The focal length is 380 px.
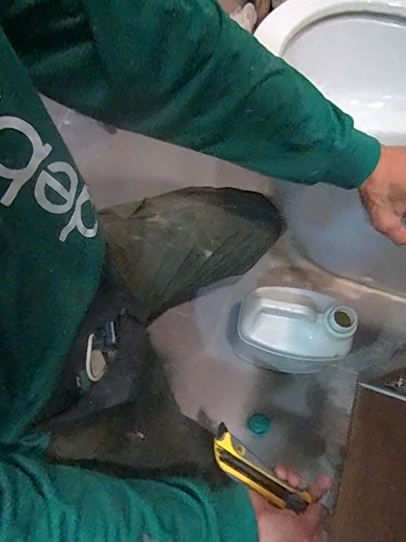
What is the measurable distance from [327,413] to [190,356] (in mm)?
293

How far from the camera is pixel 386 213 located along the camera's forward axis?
43.1cm

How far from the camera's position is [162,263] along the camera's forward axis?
595mm

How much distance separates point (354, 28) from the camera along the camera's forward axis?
0.650 metres

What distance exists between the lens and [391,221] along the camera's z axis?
0.433 meters

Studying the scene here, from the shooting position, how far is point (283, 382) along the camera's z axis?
0.776 metres

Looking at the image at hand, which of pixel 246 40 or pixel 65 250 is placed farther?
pixel 65 250

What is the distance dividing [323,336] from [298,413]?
248mm

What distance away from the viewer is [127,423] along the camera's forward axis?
0.506m

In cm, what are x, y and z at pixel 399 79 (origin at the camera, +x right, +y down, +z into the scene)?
(34.8, -33.8, 67.1)

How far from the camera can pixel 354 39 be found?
0.657m

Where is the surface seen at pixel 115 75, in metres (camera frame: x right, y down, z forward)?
(-0.077, -0.173, 0.337)

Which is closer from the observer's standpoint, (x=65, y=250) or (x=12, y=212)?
(x=12, y=212)

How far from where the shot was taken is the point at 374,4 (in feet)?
2.006

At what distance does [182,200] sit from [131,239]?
0.115 metres

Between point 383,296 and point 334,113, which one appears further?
point 383,296

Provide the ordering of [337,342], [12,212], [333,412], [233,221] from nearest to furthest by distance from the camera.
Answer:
[12,212]
[337,342]
[233,221]
[333,412]

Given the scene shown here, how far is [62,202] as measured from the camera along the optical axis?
14.95 inches

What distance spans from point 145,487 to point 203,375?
401 mm

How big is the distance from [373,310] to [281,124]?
0.518 metres

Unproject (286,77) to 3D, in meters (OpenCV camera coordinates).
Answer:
(0.084, -0.195, 0.384)

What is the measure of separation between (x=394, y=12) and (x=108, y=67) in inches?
21.04

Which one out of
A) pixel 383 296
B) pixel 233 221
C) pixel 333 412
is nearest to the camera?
pixel 233 221
